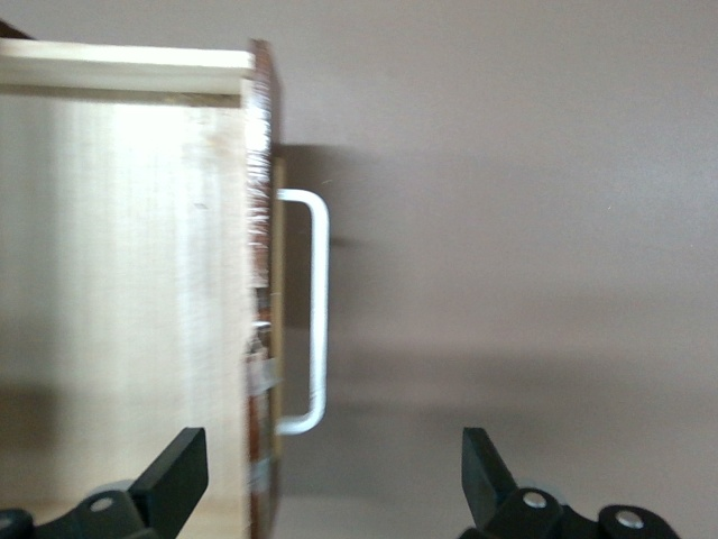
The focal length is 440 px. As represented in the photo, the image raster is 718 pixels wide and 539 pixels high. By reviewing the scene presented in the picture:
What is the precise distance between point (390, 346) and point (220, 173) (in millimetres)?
232

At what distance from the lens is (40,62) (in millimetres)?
250

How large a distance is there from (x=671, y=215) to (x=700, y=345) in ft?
0.44

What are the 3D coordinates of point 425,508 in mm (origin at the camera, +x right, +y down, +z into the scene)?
(65, 242, 448)

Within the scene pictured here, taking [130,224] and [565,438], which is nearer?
[130,224]

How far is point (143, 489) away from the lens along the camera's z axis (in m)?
0.12

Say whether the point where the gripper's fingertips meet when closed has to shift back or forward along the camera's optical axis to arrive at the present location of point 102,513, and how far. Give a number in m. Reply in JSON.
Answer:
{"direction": "back", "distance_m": 0.063}

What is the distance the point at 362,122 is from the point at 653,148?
28.2 centimetres

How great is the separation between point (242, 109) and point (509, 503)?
28.6 cm

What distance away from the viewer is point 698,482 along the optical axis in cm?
44.0

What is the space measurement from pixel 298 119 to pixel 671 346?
0.43 m

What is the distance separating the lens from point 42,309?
0.30m

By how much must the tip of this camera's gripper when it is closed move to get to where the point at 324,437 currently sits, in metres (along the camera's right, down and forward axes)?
(-0.028, 0.105, 0.280)

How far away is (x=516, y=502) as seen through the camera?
103mm

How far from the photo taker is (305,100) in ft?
1.38

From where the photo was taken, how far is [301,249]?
431mm

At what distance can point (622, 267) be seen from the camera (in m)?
0.42

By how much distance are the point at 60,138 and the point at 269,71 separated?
167mm

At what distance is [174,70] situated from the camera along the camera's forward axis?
0.26 metres

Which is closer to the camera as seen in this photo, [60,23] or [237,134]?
[237,134]

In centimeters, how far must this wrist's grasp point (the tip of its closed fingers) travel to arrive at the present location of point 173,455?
5.9

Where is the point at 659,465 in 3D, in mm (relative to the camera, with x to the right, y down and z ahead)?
(302, 195, 439)

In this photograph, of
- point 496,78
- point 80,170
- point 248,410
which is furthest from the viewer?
point 496,78

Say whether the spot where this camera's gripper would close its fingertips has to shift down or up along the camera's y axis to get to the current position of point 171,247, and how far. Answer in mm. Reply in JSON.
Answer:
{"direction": "up", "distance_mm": 81}

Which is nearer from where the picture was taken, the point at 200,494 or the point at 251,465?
the point at 200,494

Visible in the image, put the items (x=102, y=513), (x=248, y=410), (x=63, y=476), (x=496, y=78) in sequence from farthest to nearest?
(x=496, y=78)
(x=63, y=476)
(x=248, y=410)
(x=102, y=513)

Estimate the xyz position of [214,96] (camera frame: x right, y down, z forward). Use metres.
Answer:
(-0.102, -0.123, 0.298)
